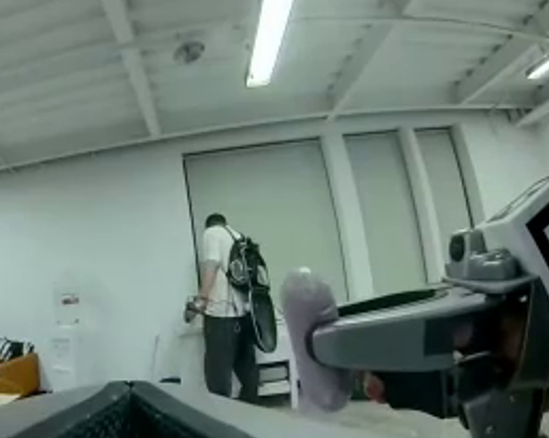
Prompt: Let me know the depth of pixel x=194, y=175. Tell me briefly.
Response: Somewhere near 350cm.

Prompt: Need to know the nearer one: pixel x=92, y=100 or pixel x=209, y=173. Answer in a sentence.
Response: Pixel x=92, y=100 is the nearer one.

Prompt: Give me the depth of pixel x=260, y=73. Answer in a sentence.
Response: The camera is 235cm from pixel x=260, y=73.

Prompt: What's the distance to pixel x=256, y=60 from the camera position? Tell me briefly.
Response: Roughly 219cm from the viewpoint.

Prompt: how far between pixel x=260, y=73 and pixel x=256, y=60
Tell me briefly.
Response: Close to 16cm.

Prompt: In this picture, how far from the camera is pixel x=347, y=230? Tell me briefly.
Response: Maybe 367cm.

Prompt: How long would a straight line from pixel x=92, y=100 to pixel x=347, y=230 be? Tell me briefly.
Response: approx 291cm

